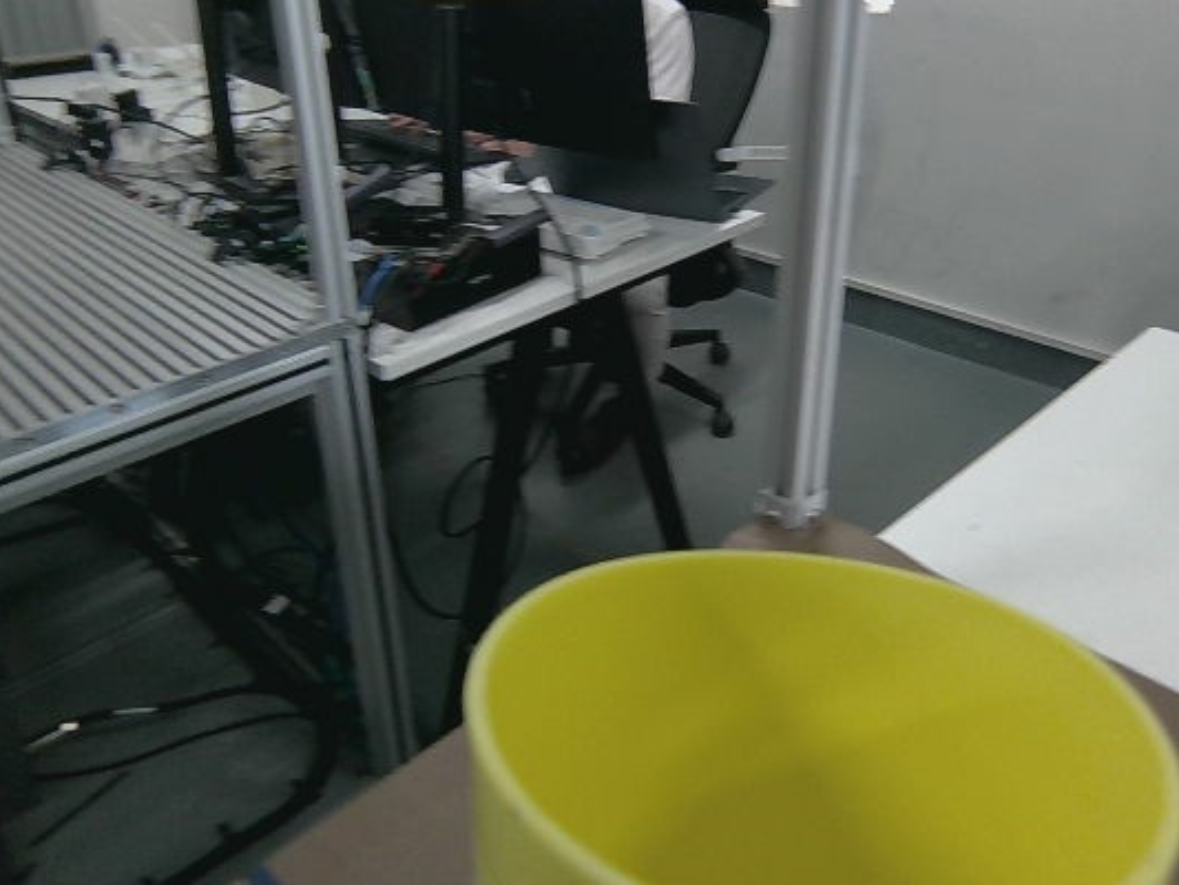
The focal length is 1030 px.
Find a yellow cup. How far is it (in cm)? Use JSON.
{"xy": [691, 717], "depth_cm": 16.2}
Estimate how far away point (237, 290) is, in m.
1.230
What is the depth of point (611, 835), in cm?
15.1
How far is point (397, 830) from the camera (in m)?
0.505
